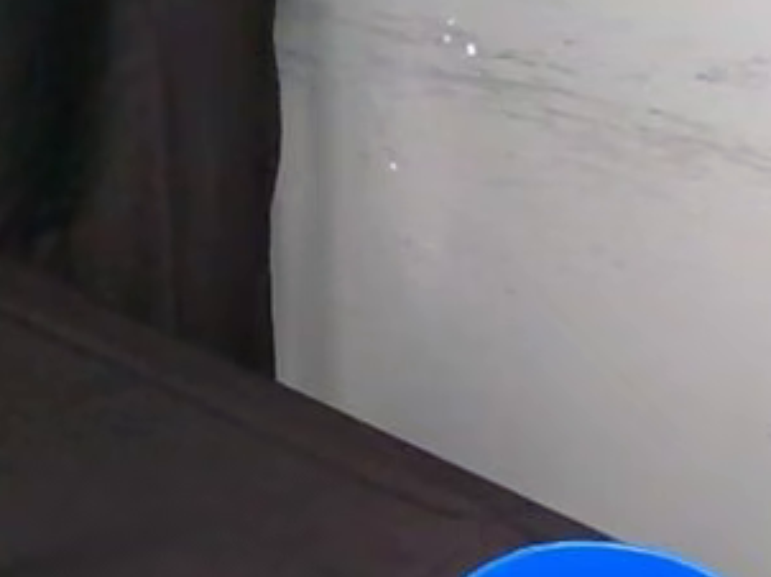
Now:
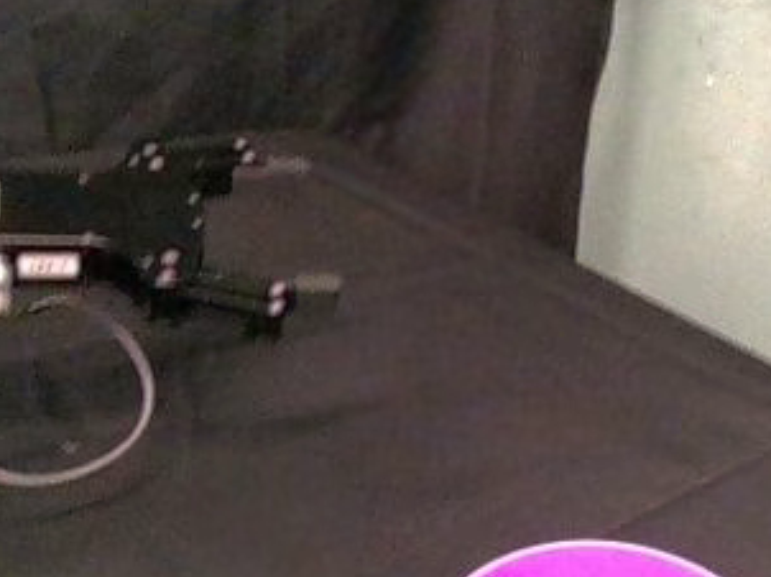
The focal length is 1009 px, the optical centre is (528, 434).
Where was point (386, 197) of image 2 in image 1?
[49, 317]
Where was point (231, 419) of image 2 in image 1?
out of view
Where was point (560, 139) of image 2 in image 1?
[245, 234]
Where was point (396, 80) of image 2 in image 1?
[62, 184]
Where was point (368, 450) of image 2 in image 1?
out of view
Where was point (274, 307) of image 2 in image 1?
out of view
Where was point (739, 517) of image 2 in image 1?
out of view
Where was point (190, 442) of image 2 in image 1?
out of view
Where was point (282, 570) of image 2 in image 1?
out of view
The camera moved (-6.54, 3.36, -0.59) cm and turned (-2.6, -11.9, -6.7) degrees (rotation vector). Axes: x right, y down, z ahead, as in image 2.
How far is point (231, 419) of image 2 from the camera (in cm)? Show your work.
In image 1: out of view, so can't triangulate
Estimated depth ≈ 48.4 cm
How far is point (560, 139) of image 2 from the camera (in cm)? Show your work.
In image 1: (245, 234)
Lens distortion: small
With the camera's turn undone = (245, 234) rotated by (2.6, 11.9, 6.7) degrees = (486, 174)
Shift in x = 486 − 560 = -74 px
Pixels from centre = 486 − 528 = -42 px
Depth = (focal length × move right − pixels from centre × move ahead) / shift = (1009 × (-6.54) − (-42) × (-0.59)) / (-74) = (-6598.86 − 24.78) / (-74) = -6623.64 / (-74) = 89.5 cm
